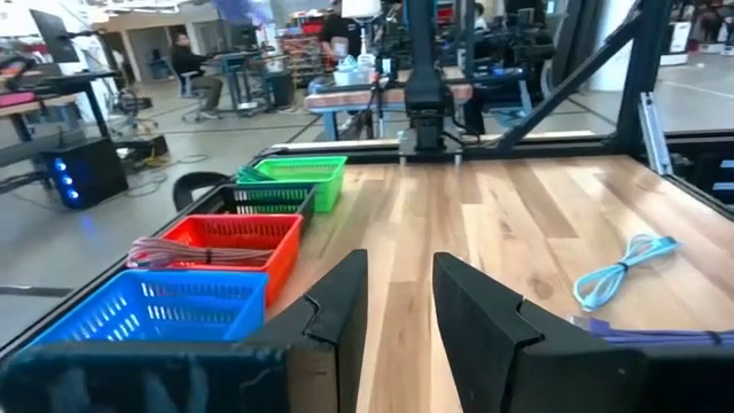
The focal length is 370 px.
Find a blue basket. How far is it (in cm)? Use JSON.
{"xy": [154, 305], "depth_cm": 36.8}
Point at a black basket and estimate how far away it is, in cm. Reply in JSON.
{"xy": [246, 199], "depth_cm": 60.6}
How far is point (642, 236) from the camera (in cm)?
44.0
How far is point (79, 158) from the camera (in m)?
3.21
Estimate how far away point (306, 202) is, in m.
0.53
